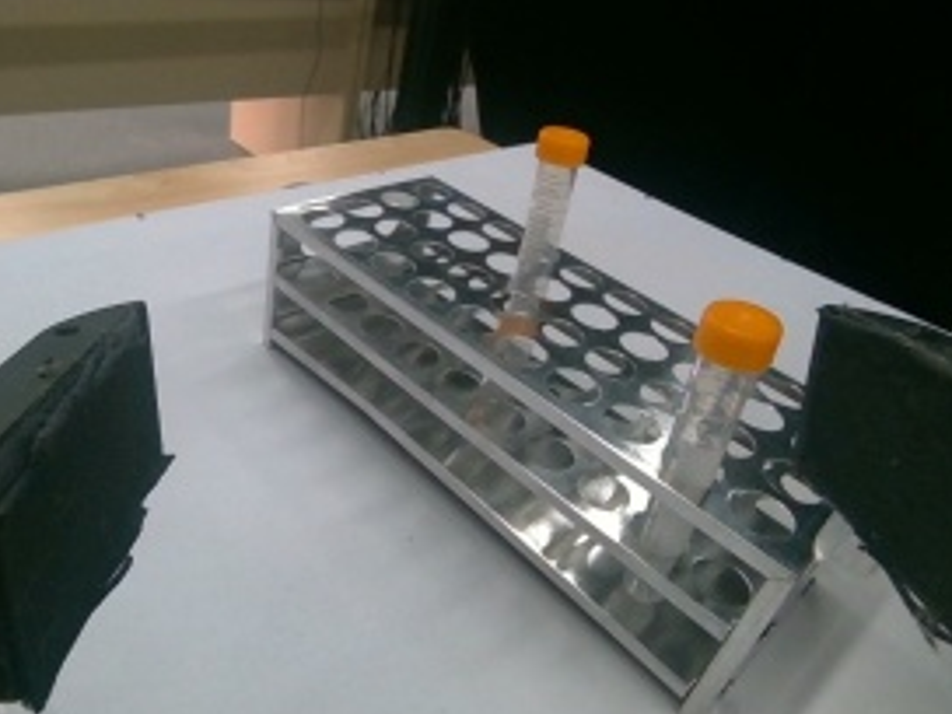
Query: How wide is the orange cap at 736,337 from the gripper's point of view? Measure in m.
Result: 0.020 m
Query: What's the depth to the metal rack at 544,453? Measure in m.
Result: 0.269 m
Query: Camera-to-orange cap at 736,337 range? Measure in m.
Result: 0.198 m
